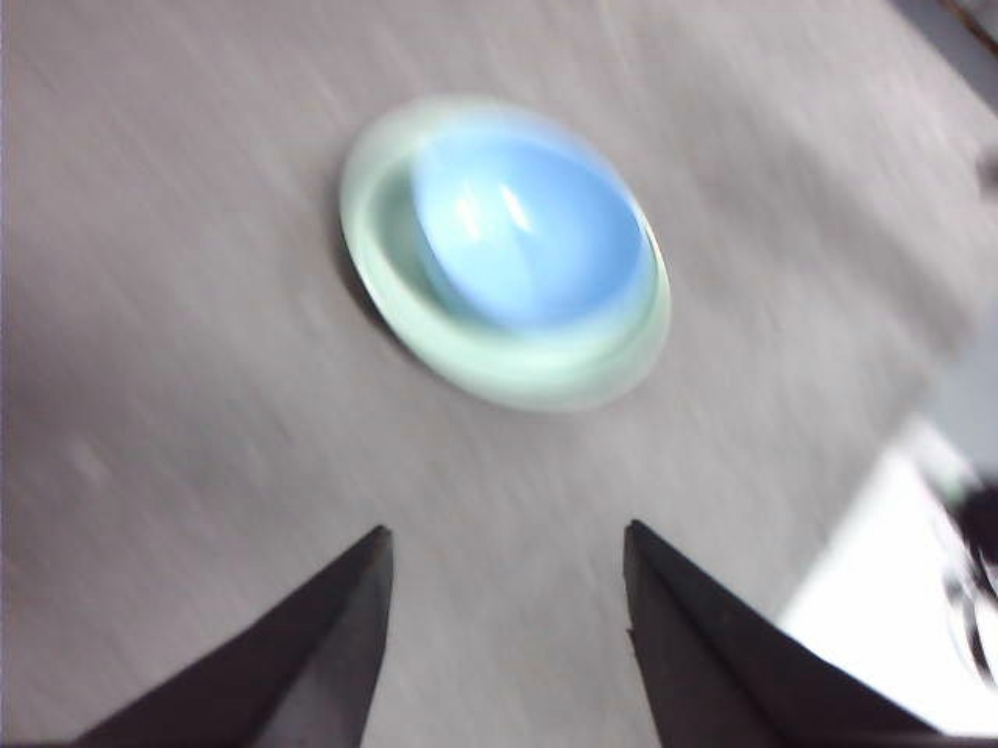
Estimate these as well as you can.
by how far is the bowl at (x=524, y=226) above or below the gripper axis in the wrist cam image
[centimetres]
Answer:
0.2 centimetres up.
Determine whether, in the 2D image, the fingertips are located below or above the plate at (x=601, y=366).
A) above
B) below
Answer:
B
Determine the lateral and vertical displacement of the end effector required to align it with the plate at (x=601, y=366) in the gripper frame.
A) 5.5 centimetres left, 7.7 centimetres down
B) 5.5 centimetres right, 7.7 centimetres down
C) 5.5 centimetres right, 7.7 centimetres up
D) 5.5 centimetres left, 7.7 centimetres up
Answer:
B
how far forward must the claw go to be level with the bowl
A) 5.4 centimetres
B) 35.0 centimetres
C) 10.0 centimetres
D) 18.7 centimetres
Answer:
B
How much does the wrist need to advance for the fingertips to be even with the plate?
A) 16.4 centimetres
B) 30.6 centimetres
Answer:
B
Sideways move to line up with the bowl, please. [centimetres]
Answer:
0.8 centimetres right.
